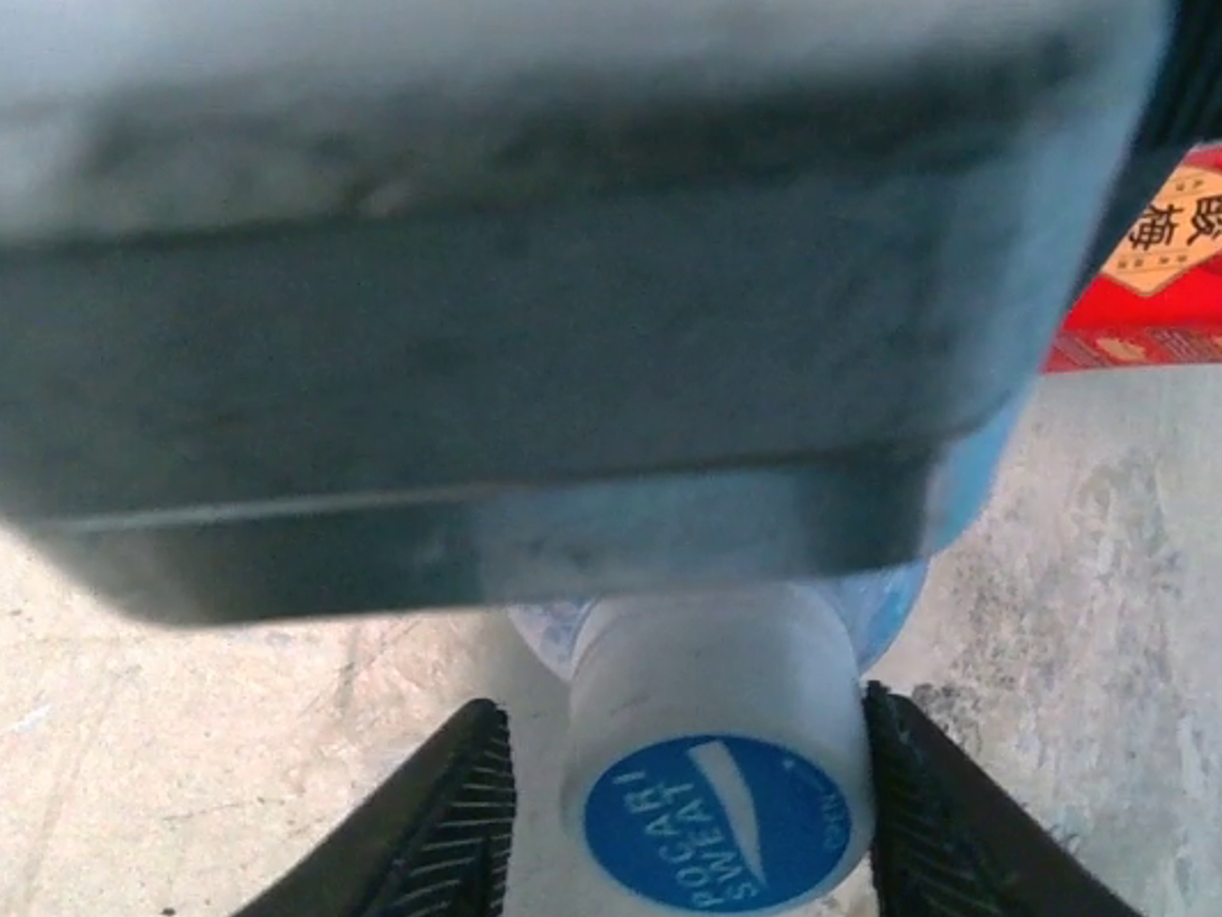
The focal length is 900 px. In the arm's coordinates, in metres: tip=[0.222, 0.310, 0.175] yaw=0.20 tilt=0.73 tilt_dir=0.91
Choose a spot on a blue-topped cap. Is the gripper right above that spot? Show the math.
Blue-topped cap: at (715, 821)
Going straight down, the gripper lands at: (682, 740)
Offset right in the picture ≈ -0.005 m, ignoring height (the point only appears right of the landing spot because of the viewpoint)
Offset up in the picture ≈ -0.003 m
Picture right, in the arm's axes = (cos(yaw), sin(yaw)) = (cos(0.20), sin(0.20)) = (0.980, 0.199)
Picture up, in the arm's axes = (-sin(yaw), cos(yaw)) = (-0.199, 0.980)
Move = offset right * picture right + offset up * picture up = -0.005 * (0.980, 0.199) + (-0.003) * (-0.199, 0.980) = (-0.004, -0.004) m
Target = tip + move = (0.222, 0.310) + (-0.004, -0.004) = (0.218, 0.306) m
Distance to move = sqrt((-0.004)^2 + (-0.004)^2) = 0.006 m
Lined up (within 0.02 m)? 0.006 < 0.02, so yes
